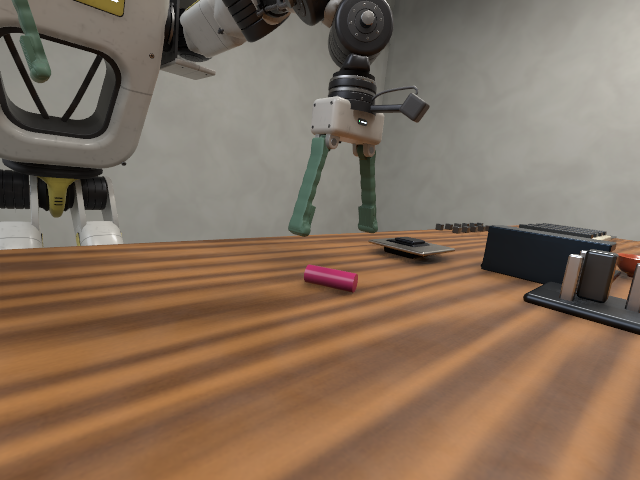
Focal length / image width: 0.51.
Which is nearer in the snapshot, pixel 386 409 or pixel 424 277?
pixel 386 409

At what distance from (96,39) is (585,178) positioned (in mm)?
3805

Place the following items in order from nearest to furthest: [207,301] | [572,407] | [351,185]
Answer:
[572,407] < [207,301] < [351,185]

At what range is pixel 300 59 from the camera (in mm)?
3662

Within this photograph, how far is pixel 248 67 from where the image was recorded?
128.87 inches

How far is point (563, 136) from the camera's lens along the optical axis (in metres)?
3.233

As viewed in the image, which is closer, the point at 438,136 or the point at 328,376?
the point at 328,376

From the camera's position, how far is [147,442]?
0.175 metres

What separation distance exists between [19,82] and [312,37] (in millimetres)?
2700

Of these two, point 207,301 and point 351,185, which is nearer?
point 207,301

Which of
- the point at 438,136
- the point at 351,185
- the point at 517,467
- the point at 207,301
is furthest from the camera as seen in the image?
the point at 351,185

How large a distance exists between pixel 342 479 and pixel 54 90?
3085 mm

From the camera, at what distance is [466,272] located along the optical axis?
64.1cm

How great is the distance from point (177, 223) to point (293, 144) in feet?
5.097

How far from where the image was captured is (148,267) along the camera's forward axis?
471mm

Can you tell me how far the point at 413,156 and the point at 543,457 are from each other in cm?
452.2

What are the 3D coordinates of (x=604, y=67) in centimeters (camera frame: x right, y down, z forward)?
(253.5, -153.7, 299.5)

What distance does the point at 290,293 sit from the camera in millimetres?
424

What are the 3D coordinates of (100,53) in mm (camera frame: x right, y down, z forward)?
(-518, -440, 793)

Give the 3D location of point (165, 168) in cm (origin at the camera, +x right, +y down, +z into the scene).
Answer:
(-134.8, -62.4, 293.2)

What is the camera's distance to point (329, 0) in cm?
40.5

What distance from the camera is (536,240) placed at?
611mm

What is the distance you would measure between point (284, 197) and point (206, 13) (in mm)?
3177
